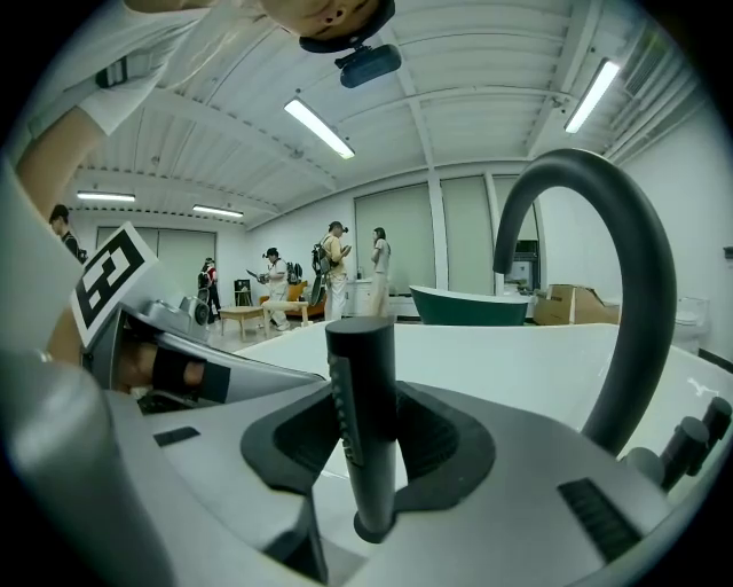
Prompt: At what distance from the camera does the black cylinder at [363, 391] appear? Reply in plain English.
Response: The black cylinder at [363, 391] sits 0.07 m from the camera.

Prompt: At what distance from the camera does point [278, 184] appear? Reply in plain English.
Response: Point [278, 184] sits 2.94 m from the camera.

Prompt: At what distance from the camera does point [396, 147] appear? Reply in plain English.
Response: Point [396, 147] sits 2.24 m from the camera.

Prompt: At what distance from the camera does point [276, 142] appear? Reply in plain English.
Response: Point [276, 142] sits 1.80 m from the camera.

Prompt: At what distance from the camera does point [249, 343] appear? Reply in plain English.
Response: Point [249, 343] sits 2.13 m from the camera.

